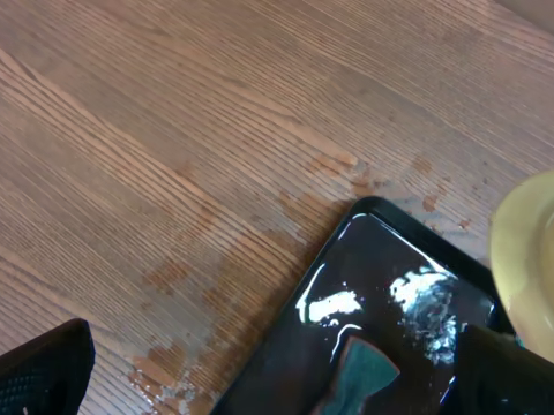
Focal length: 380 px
The vertical direction in the picture that takes the black tray near <377, 287> to the teal sponge near <362, 371> is down.
Sideways direction for the black tray near <377, 287> to reach alignment with the gripper, in image terms: left.
As seen in the photo, from the gripper the teal sponge near <362, 371> is off to the right.
